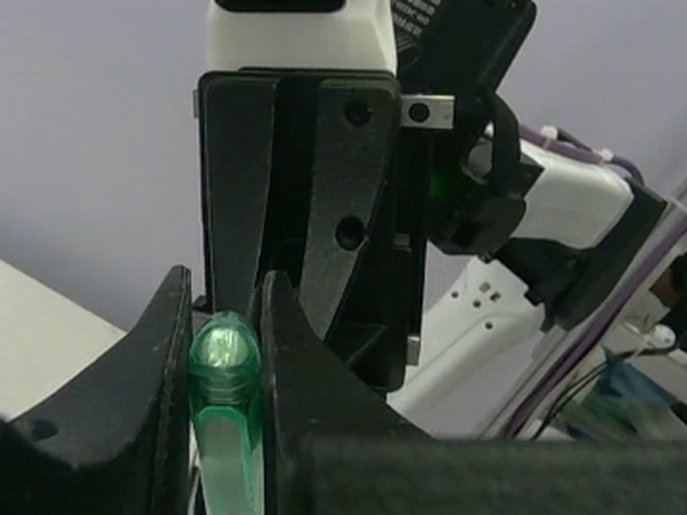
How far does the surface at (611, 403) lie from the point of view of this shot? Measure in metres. Approximately 1.528 m
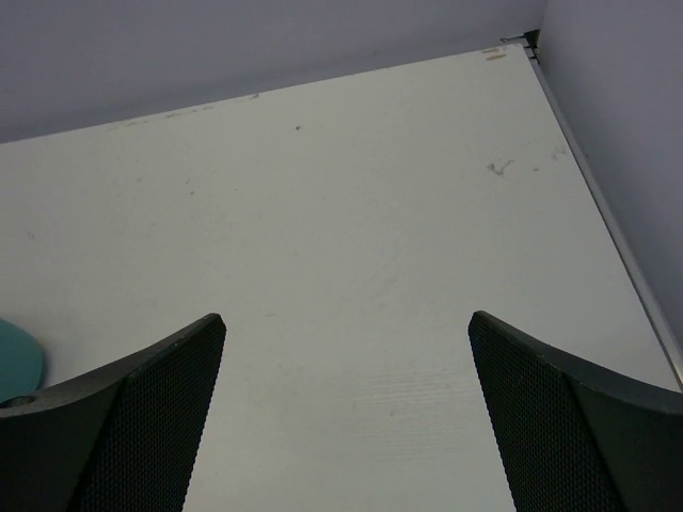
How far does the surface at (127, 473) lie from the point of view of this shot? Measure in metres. Approximately 0.085 m
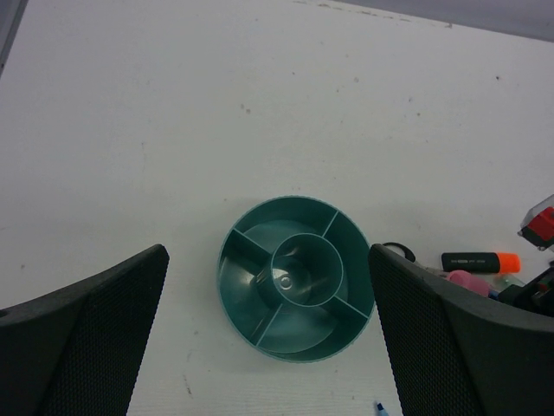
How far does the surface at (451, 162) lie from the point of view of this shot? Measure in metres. Approximately 0.495 m
